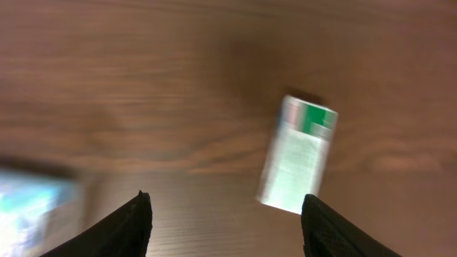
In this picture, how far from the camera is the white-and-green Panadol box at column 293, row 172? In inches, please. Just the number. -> 9.5
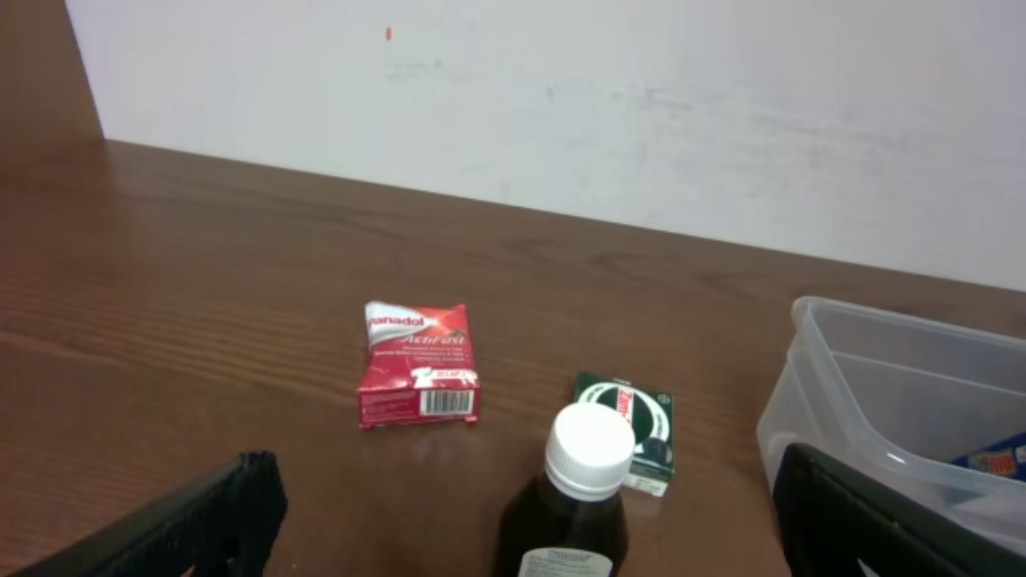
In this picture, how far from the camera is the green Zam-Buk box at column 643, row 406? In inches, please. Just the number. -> 12.5
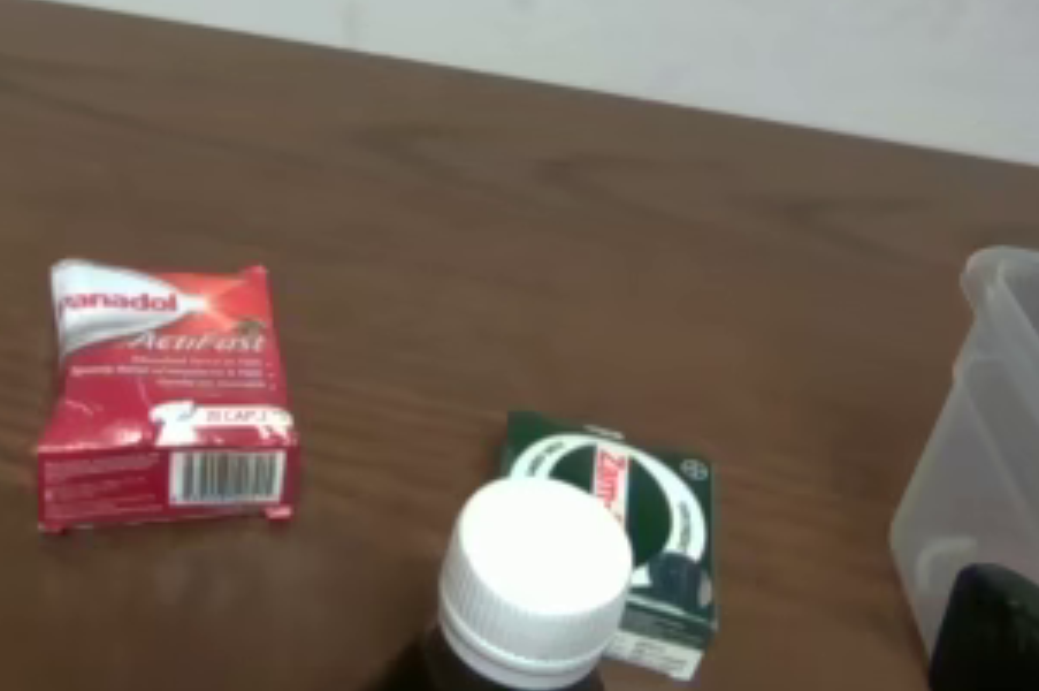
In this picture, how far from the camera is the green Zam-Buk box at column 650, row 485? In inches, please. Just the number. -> 12.5
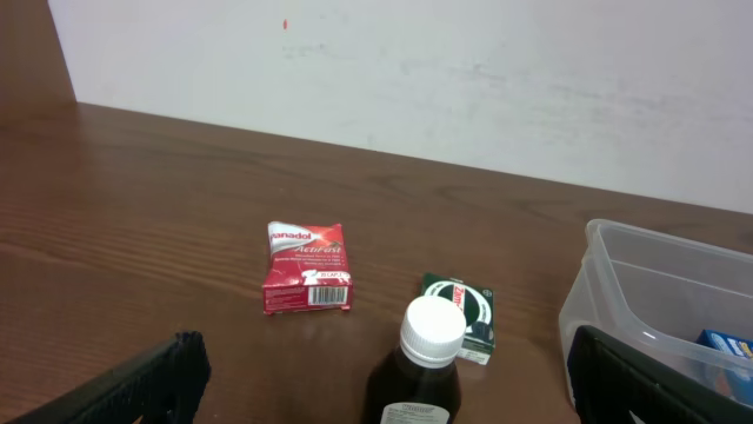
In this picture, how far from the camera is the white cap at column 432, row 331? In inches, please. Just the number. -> 6.9
